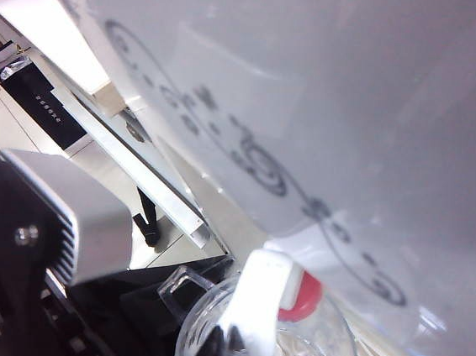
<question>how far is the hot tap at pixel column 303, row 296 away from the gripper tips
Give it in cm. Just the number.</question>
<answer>4</answer>
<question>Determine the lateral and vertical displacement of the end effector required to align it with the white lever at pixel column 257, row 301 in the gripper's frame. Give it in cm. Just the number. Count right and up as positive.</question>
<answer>1, 0</answer>
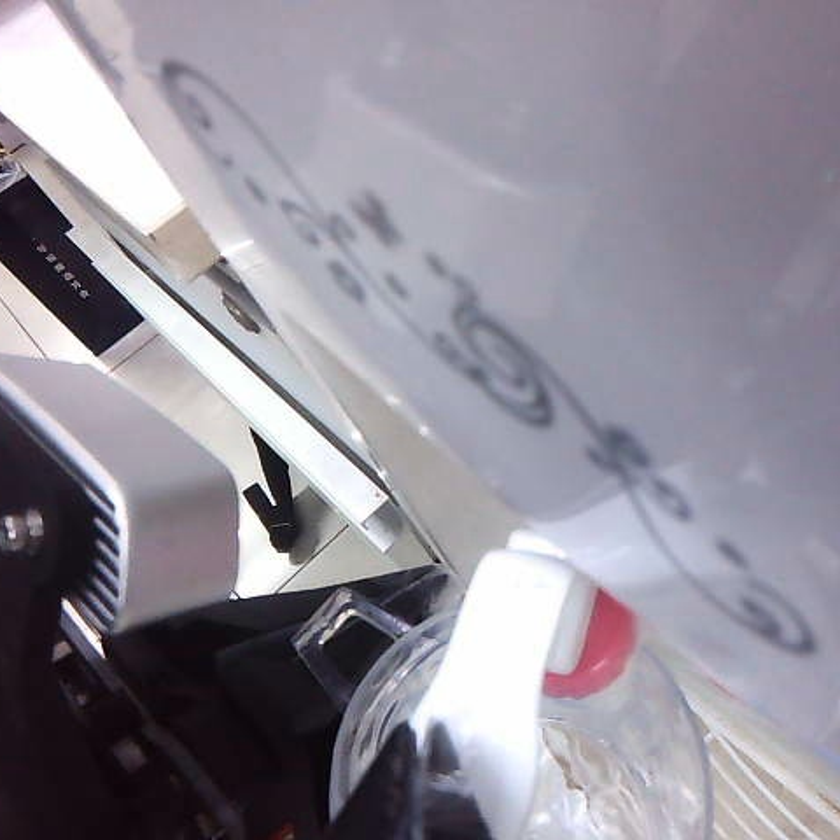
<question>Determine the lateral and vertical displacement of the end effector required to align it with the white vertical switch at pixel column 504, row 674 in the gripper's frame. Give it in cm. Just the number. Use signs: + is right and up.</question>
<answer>1, 0</answer>
